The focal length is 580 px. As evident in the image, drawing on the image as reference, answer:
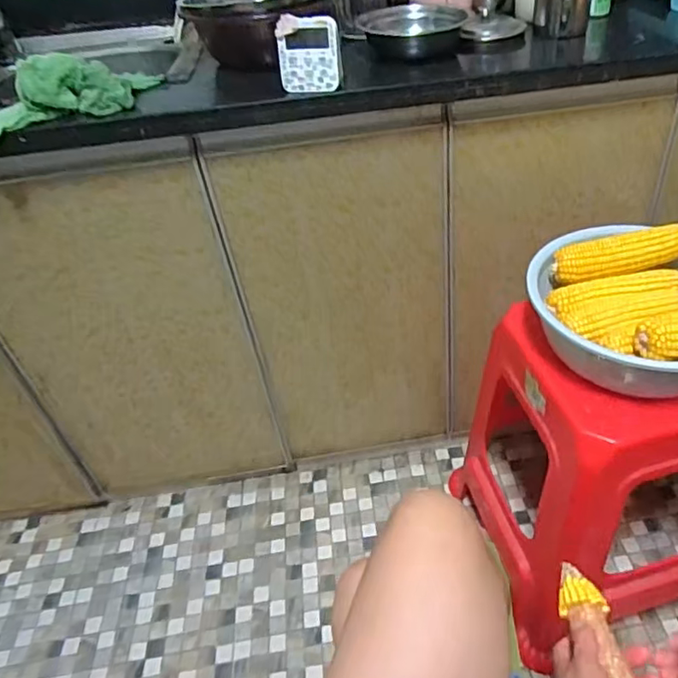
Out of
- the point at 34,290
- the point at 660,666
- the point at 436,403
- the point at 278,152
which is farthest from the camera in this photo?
the point at 436,403

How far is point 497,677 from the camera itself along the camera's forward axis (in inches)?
16.78

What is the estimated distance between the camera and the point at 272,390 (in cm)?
109.5

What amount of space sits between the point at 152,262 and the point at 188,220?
10.0 cm

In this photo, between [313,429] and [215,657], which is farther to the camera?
[313,429]

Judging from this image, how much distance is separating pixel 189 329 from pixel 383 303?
32.4 centimetres

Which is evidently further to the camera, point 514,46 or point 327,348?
point 327,348

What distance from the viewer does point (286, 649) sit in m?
1.007

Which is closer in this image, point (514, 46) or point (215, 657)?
point (514, 46)

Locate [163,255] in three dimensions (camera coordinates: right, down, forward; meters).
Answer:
(-0.256, -0.125, 0.875)

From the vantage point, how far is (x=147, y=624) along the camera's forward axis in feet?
3.503

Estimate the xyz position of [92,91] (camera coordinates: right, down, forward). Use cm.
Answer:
(-29.6, -30.2, 71.9)

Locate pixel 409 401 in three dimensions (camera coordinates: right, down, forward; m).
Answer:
(0.143, 0.124, 1.156)

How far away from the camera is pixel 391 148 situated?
0.797 meters

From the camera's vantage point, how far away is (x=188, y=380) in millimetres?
1075

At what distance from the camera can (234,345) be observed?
3.291 feet

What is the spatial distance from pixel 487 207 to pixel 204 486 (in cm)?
80.8

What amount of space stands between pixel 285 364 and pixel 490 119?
53.8 centimetres

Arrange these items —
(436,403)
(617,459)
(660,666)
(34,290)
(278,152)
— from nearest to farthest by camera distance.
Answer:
1. (660,666)
2. (617,459)
3. (278,152)
4. (34,290)
5. (436,403)

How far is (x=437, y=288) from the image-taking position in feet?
3.134

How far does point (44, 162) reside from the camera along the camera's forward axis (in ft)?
2.443

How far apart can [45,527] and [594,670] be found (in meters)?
1.138

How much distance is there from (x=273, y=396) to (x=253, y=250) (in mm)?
333
